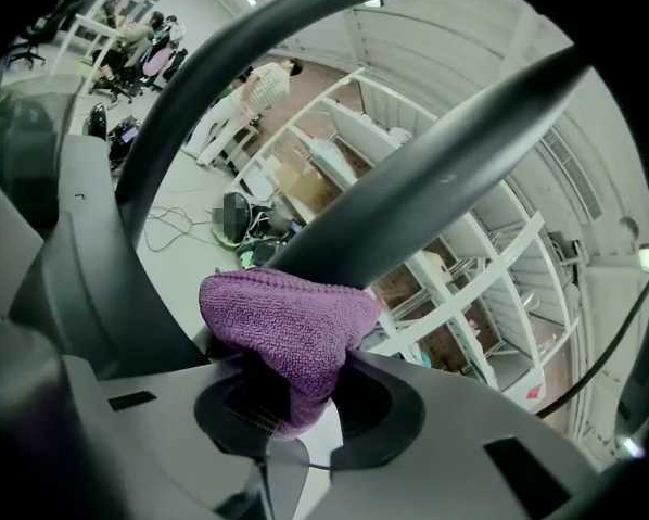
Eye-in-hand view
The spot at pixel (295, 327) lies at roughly 0.063 m from the camera.
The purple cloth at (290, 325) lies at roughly 0.063 m from the camera.
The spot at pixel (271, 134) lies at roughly 2.174 m from the camera.
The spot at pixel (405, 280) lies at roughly 1.573 m from the camera.
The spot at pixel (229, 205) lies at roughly 0.951 m from the camera.
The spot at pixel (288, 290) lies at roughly 0.072 m from the camera.
